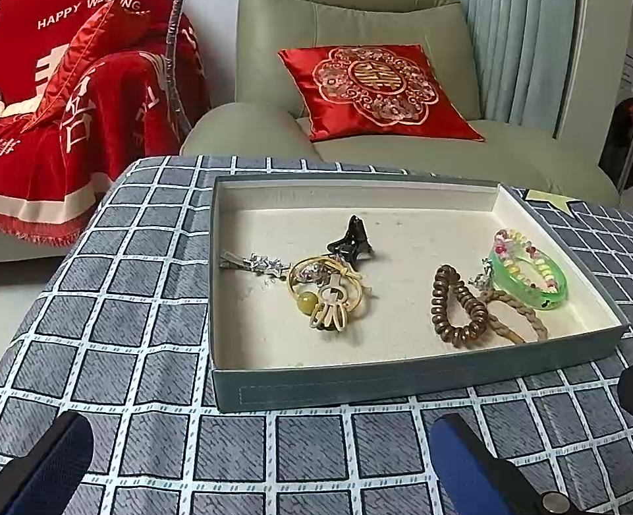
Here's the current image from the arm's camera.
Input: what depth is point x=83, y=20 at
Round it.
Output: The distance from the camera to point x=83, y=20 is 42 inches.
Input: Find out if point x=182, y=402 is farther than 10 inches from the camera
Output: no
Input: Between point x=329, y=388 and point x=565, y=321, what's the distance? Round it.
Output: distance from point x=329, y=388 to point x=565, y=321 is roughly 8 inches
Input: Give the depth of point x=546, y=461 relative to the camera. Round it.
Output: Point x=546, y=461 has a depth from the camera of 7 inches.
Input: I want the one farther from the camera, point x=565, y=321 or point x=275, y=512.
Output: Depth comparison of point x=565, y=321 and point x=275, y=512: the farther is point x=565, y=321.
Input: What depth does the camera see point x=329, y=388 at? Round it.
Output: The distance between the lens and point x=329, y=388 is 8 inches.
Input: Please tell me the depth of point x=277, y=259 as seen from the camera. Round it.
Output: The camera sees point x=277, y=259 at a depth of 11 inches.
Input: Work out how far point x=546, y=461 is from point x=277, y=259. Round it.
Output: Point x=546, y=461 and point x=277, y=259 sit about 9 inches from each other.
